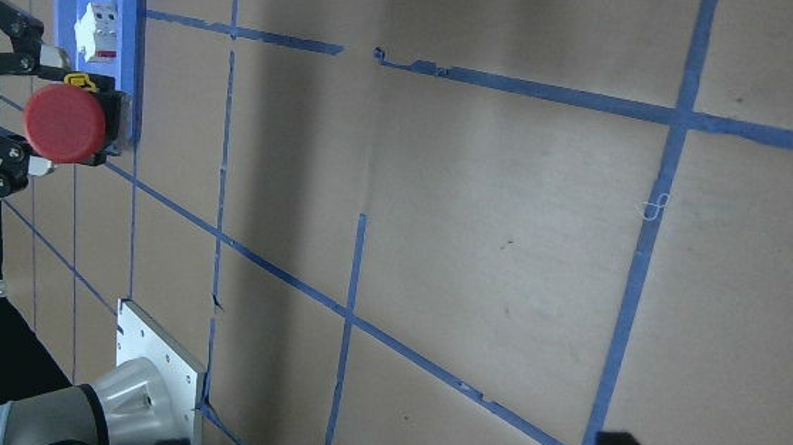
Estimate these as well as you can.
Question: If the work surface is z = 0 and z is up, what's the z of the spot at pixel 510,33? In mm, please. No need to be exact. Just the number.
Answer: 0

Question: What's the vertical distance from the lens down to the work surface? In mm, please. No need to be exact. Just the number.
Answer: 397

